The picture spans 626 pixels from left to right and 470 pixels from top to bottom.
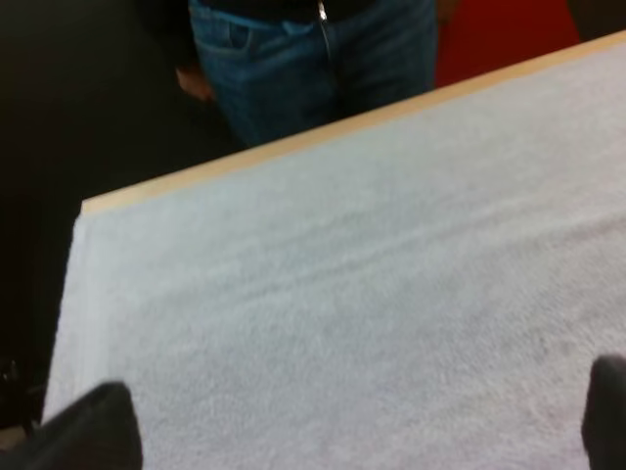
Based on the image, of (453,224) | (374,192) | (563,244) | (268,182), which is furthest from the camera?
(268,182)

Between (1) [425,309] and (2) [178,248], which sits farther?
(2) [178,248]

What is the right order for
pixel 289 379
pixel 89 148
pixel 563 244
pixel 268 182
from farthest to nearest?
pixel 89 148 > pixel 268 182 > pixel 563 244 > pixel 289 379

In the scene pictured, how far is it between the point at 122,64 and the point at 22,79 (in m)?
0.177

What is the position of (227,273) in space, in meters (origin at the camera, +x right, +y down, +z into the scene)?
(-0.104, 0.030, 0.633)

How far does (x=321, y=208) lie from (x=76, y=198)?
2.455 ft

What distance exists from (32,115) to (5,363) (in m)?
0.572

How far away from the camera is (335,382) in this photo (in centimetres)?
49.6

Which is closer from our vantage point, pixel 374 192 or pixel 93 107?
pixel 374 192

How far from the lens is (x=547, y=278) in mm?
527

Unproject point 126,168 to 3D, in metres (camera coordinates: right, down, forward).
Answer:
(-0.402, -0.155, 1.212)

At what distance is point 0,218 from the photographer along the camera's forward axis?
1.227m

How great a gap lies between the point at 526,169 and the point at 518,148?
0.043 meters

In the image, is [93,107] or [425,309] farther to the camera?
[93,107]

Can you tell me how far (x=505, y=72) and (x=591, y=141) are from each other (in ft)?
0.660

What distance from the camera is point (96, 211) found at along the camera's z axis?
790mm

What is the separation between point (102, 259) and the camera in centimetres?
70.5

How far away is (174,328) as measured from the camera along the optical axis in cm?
59.0

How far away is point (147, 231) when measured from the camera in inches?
28.68

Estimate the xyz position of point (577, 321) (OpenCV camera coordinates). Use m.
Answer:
(0.204, 0.061, 0.486)

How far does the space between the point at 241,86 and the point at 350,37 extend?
0.567 ft

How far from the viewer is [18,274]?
1308 millimetres

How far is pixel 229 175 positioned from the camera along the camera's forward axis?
780 mm
